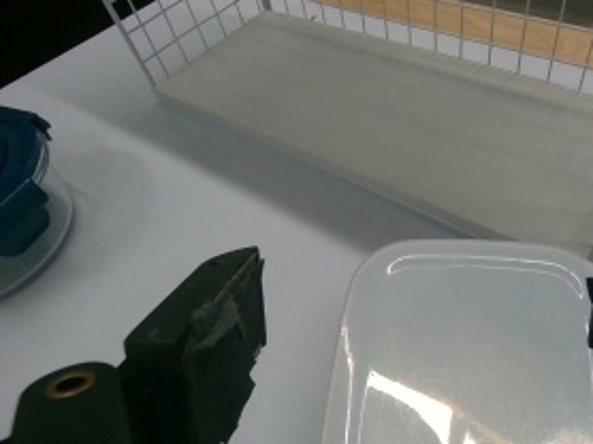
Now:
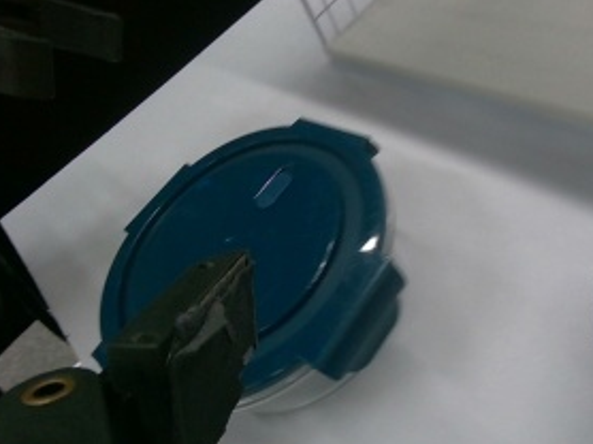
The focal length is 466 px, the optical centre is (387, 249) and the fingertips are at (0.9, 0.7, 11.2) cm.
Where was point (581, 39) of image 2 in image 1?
[363, 112]
